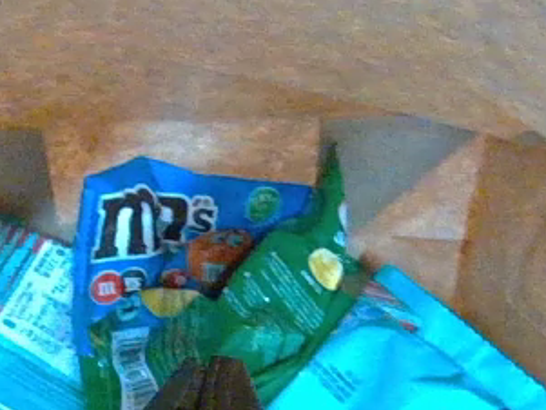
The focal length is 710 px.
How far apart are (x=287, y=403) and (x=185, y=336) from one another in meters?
0.044

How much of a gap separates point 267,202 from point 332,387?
0.077m

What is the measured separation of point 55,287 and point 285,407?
9.7 centimetres

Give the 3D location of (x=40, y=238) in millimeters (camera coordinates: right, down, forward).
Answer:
(-87, 13, 262)

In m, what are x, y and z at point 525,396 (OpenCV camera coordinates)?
(0.079, 0.060, 0.220)

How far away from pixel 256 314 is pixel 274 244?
1.11 inches

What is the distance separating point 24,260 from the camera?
10.21 inches

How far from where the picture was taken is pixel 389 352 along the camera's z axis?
238mm

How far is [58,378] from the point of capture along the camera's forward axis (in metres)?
0.256

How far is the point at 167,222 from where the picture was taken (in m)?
0.260

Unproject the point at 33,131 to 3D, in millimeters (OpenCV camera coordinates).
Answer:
(-88, -27, 263)

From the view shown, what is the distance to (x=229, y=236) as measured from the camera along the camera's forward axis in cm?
27.0

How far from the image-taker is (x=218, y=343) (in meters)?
0.248

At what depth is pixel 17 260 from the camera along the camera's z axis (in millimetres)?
259

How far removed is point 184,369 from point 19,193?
15.8 centimetres

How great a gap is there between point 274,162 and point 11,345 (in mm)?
119

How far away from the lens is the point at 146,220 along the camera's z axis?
0.840ft

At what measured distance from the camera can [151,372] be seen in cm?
25.1
